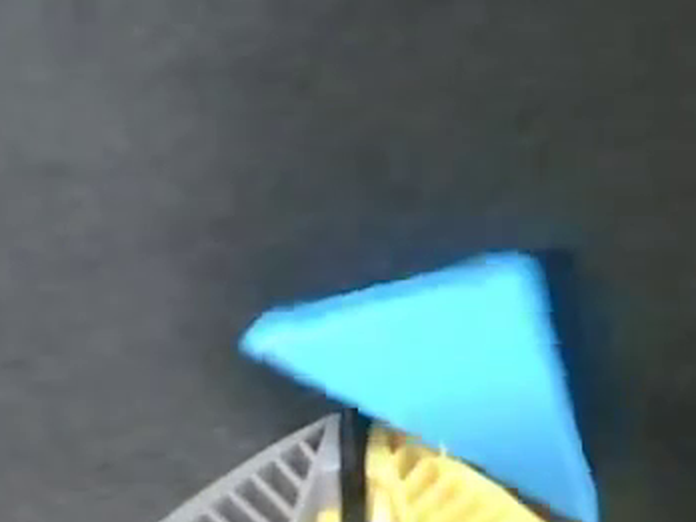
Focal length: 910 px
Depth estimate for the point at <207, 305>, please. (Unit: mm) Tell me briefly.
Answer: I'd say 120 millimeters.
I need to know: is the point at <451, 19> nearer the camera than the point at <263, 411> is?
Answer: yes
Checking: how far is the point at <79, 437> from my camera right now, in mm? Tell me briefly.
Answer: 130 millimeters.
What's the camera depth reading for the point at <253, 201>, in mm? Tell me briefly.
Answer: The depth is 114 millimeters.
